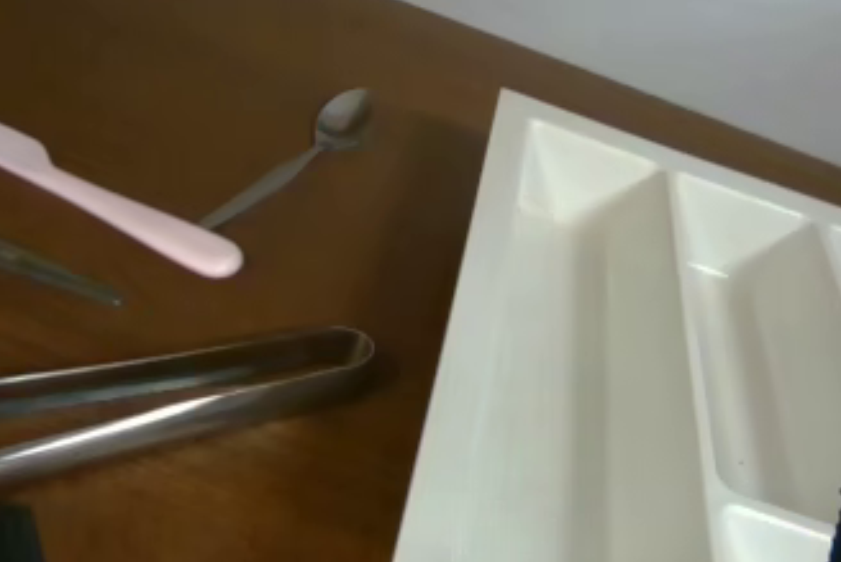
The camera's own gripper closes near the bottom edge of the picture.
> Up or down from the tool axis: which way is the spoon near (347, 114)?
Down
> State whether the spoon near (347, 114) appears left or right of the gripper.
Left
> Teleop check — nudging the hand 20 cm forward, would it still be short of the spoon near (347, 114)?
Yes
